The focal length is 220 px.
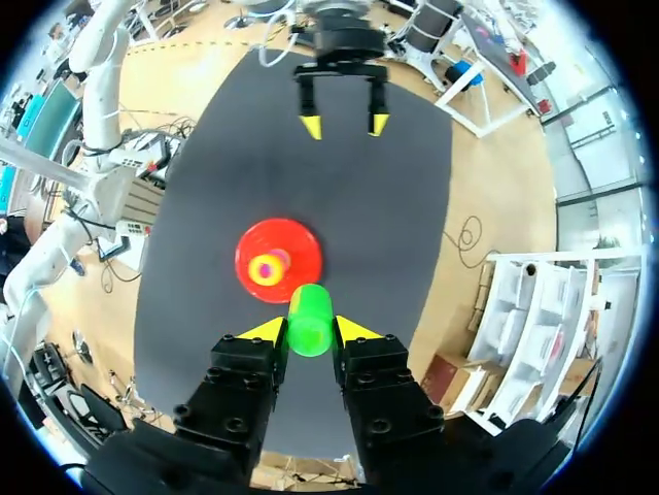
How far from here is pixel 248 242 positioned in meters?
0.417

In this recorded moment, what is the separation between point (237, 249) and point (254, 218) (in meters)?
0.074

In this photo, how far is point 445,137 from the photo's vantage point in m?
0.484

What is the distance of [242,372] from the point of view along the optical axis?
0.230 feet

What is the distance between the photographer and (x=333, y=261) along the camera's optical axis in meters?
0.450

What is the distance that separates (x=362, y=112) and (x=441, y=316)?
1.320 m

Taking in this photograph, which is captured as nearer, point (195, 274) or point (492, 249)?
point (195, 274)

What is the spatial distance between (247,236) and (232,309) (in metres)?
0.165

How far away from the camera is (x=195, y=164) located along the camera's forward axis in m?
0.431

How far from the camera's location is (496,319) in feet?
3.636

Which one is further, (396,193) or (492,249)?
(492,249)

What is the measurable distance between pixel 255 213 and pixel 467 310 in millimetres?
1552

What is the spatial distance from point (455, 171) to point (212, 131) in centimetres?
149.0

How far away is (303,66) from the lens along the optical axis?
0.226 meters

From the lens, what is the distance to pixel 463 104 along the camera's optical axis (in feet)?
4.223

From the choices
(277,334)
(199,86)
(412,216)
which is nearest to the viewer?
(277,334)

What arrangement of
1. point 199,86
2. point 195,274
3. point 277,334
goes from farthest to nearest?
1. point 199,86
2. point 195,274
3. point 277,334

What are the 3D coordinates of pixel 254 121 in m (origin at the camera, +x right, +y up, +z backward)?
(-0.149, 0.285, -0.447)

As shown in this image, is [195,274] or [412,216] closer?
[195,274]

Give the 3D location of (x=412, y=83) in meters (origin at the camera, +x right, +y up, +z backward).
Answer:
(0.756, 1.266, -1.279)

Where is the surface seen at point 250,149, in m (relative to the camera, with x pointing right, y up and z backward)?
(-0.151, 0.208, -0.444)

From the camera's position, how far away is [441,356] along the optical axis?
1172 millimetres

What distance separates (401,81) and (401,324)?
1.713 m
